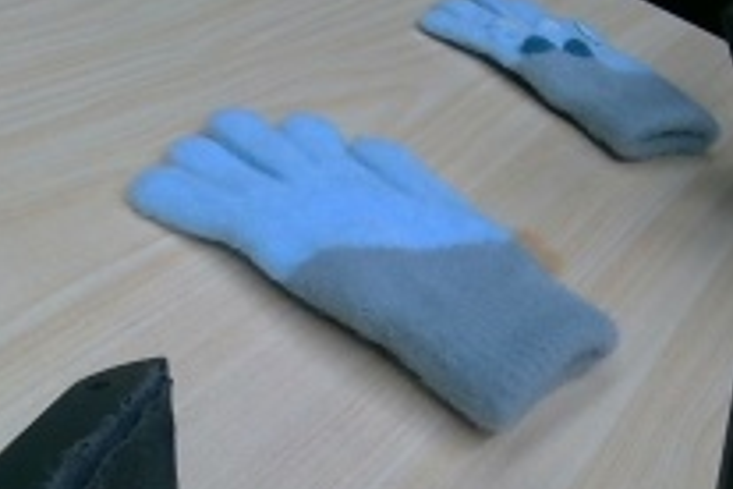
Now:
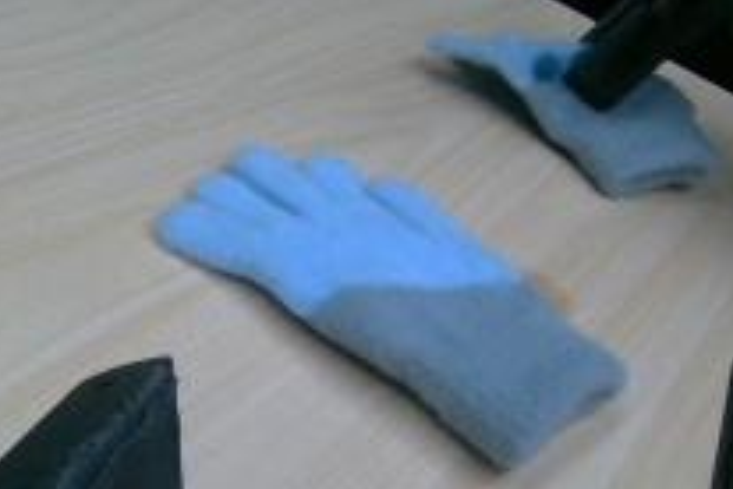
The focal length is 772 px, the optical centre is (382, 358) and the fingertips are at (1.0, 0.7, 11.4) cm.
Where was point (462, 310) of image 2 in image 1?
[446, 270]
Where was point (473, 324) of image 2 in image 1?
[457, 285]
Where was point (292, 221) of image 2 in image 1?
[270, 184]
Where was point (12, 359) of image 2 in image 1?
out of view
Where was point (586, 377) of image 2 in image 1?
[575, 337]
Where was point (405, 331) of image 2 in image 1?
[386, 293]
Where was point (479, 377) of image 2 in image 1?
[462, 339]
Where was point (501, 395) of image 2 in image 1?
[484, 356]
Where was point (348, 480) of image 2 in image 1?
[327, 446]
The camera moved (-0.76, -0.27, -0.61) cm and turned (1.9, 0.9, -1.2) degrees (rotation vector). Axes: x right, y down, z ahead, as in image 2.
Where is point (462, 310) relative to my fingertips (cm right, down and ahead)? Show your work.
Same point in image 1: (446, 270)
Lens distortion: small
Without the rotation = (446, 270) rotated by (-1.9, -0.9, 1.2) degrees = (435, 297)
Parallax in x = 435 - 462 = -27 px
Pixels from centre = 435 - 382 = 53 px
Depth = (focal length * move right - pixels from centre * move ahead) / parallax = (772 * (-0.76) - 53 * (-0.61)) / (-27) = (-586.72 - (-32.33)) / (-27) = -554.39 / (-27) = 20.5 cm
Right of the camera = (x - centre x) * depth / focal length = (462 - 382) * 20.5 / 772 = 2.1 cm
Down from the camera = (y - centre y) * depth / focal length = (310 - 358) * 20.5 / 772 = -1.3 cm
From the fingertips = (right, down, depth) - fingertips = (2.1, -1.3, 20.5) - (1.0, 0.7, 11.4) = (1.1, -2.0, 9.1) cm
Would the fingertips close on that exact spot? no
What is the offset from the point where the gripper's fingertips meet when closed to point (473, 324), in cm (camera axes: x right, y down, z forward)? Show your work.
Same point in image 1: (457, 285)
Lens distortion: small
Without the rotation = (457, 285) rotated by (-1.9, -0.9, 1.2) degrees = (446, 312)
Parallax in x = 446 - 473 = -27 px
Pixels from centre = 446 - 382 = 64 px
Depth = (focal length * move right - pixels from centre * move ahead) / parallax = (772 * (-0.76) - 64 * (-0.61)) / (-27) = (-586.72 - (-39.04)) / (-27) = -547.68 / (-27) = 20.3 cm
Right of the camera = (x - centre x) * depth / focal length = (473 - 382) * 20.3 / 772 = 2.4 cm
Down from the camera = (y - centre y) * depth / focal length = (324 - 358) * 20.3 / 772 = -0.9 cm
From the fingertips = (right, down, depth) - fingertips = (2.4, -0.9, 20.3) - (1.0, 0.7, 11.4) = (1.4, -1.6, 8.9) cm
Would the fingertips close on that exact spot? no
